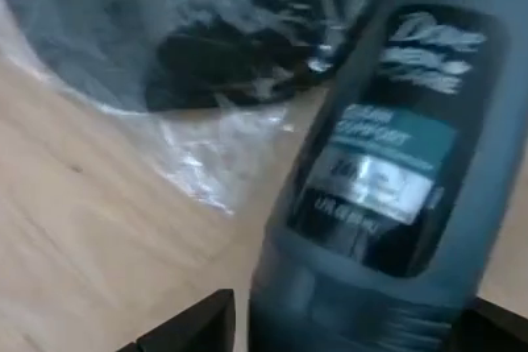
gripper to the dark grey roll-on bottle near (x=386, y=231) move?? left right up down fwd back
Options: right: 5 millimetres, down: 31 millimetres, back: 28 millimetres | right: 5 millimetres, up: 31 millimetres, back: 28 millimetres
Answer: right: 5 millimetres, up: 31 millimetres, back: 28 millimetres
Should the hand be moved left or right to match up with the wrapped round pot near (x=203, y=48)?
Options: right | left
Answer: left
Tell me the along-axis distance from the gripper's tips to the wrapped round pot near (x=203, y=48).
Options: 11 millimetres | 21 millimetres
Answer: 21 millimetres
